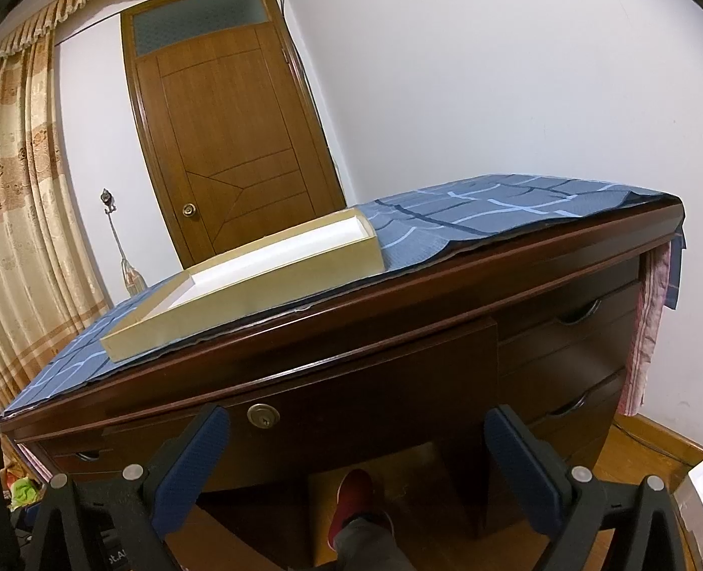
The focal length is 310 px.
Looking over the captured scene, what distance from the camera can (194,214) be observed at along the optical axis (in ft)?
3.917

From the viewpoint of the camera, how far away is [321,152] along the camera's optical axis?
1.227 metres

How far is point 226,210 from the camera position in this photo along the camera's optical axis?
4.025ft

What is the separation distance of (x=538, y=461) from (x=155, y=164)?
1.474 meters

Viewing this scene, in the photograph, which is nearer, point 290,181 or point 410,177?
point 410,177

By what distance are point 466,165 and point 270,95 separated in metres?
0.931

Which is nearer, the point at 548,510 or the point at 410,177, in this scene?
the point at 548,510

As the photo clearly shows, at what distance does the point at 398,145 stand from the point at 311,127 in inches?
19.94

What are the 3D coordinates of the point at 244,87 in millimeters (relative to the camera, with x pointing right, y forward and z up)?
(-455, 1087, 867)

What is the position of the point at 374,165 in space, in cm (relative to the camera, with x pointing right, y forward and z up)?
(8.0, 103.7, 42.3)

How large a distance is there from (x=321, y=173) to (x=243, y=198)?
13.59 inches

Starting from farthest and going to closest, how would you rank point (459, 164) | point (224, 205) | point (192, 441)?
point (224, 205) > point (459, 164) > point (192, 441)

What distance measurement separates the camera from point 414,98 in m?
0.708

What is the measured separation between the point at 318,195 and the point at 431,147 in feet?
2.085

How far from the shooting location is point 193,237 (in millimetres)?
1218

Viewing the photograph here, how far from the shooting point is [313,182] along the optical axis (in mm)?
1262

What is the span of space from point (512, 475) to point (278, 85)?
4.716 feet

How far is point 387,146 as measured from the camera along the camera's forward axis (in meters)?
0.923

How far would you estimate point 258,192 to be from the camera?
123.7 cm

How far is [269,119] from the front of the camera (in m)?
1.153

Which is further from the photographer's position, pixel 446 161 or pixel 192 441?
pixel 446 161

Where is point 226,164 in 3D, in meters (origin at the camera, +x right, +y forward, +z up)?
(-0.524, 1.175, 0.523)

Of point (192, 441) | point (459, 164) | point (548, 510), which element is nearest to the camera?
point (548, 510)
